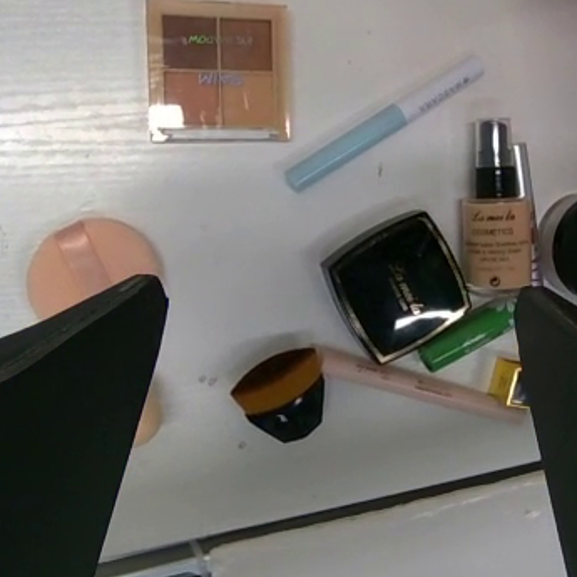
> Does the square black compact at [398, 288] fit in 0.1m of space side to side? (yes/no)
Yes
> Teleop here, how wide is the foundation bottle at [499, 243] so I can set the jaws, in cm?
Approx. 4cm
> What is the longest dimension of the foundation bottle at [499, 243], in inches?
Approx. 4in
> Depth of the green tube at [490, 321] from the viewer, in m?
Approx. 0.36m
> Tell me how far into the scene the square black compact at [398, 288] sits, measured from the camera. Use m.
Approx. 0.34m
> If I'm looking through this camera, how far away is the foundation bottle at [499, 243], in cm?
Approx. 34cm
